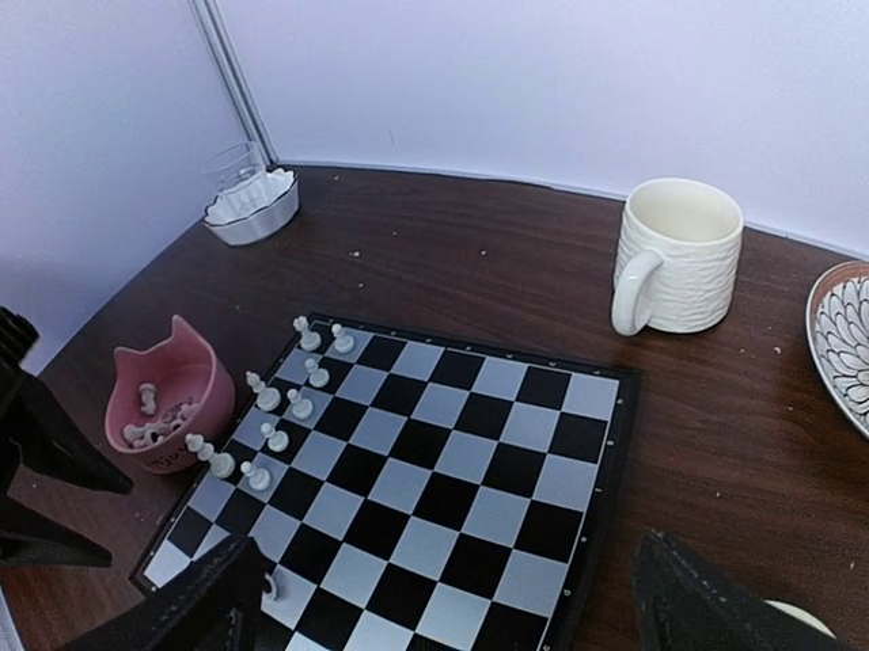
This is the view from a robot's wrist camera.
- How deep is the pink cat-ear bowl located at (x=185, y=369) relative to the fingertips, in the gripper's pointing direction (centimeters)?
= 28.4
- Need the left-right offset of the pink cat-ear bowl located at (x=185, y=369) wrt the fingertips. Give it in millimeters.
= 252 to the left
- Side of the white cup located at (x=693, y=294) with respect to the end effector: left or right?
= right
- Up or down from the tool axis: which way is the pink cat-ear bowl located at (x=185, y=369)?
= down
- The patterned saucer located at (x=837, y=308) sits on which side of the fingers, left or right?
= right
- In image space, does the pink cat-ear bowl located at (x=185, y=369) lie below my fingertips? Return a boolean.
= false
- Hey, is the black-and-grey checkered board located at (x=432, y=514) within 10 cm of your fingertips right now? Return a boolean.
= false
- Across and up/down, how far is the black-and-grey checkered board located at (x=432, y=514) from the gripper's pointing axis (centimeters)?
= 0.7 to the left, then 11.8 down
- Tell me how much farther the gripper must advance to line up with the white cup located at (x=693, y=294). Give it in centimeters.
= 21.6
